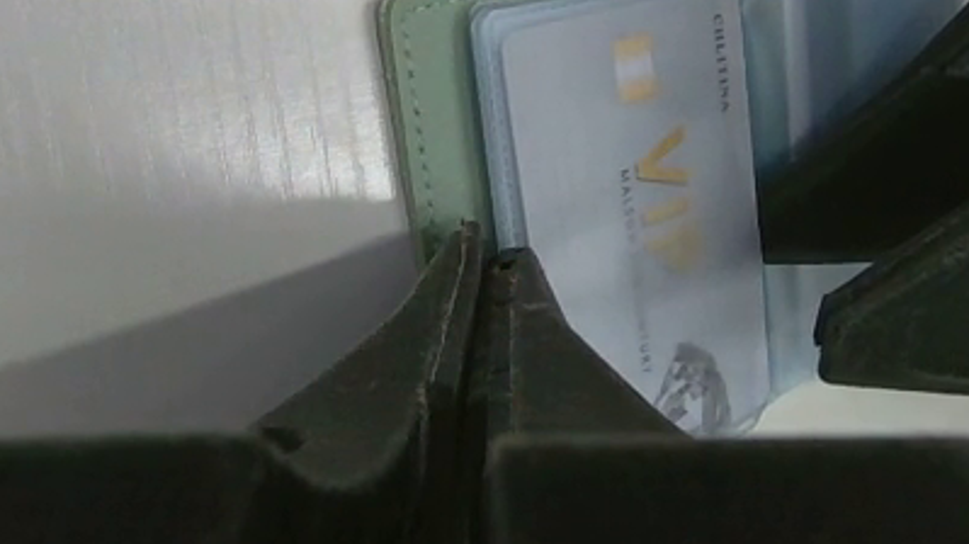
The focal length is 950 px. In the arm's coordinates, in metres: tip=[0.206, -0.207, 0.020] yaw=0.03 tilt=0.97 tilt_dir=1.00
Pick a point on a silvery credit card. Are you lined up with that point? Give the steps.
Silvery credit card: pixel (625, 91)
Going straight down, the gripper lands at: (466, 260)
Error right in the image ≈ 0.027 m
Error up in the image ≈ 0.027 m
Image right, in the arm's axes = (cos(yaw), sin(yaw)) = (cos(0.03), sin(0.03)) = (1.000, 0.030)
Image up, in the arm's axes = (-sin(yaw), cos(yaw)) = (-0.030, 1.000)
Move = error right · image right + error up · image up = 0.027 · (1.000, 0.030) + 0.027 · (-0.030, 1.000) = (0.026, 0.028) m
Goal = tip + move = (0.206, -0.207) + (0.026, 0.028) = (0.232, -0.179) m
Distance to move = √(0.026² + 0.028²) = 0.038 m
Lined up (within 0.02 m)? 0.038 ≥ 0.02, so no
